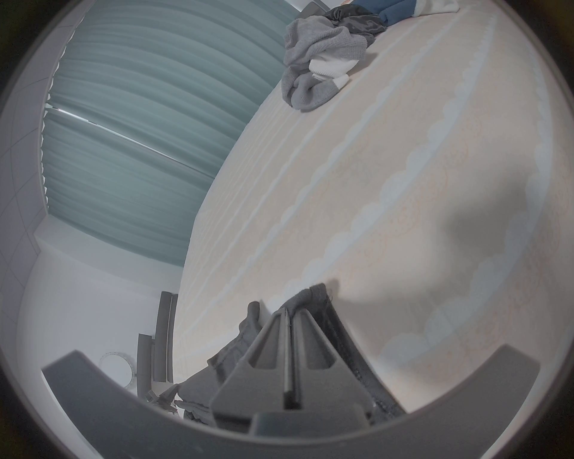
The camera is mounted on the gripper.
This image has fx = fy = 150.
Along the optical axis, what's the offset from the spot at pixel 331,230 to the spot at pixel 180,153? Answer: 1055 mm
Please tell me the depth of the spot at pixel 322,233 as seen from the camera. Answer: 128 mm
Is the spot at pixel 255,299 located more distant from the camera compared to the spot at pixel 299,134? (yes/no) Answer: no
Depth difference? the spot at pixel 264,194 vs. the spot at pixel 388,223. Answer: 155 mm
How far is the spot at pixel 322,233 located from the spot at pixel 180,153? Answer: 1630 mm
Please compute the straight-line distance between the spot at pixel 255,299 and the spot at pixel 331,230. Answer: 118 mm
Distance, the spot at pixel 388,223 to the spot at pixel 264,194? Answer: 192 mm
